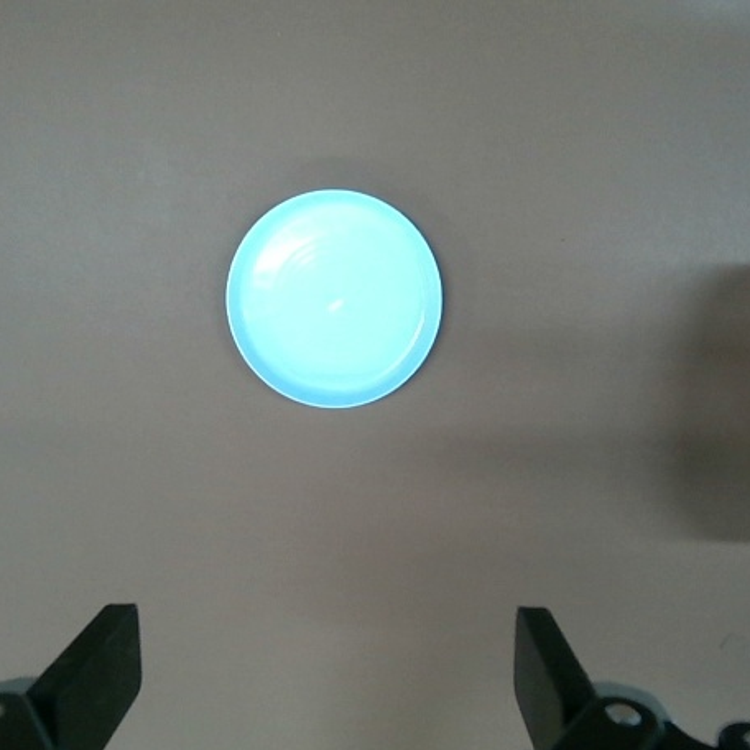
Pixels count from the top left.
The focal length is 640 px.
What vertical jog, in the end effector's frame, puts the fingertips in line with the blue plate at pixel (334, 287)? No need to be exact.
0.13 meters up.
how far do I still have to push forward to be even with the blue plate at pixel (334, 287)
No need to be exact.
0.41 meters.
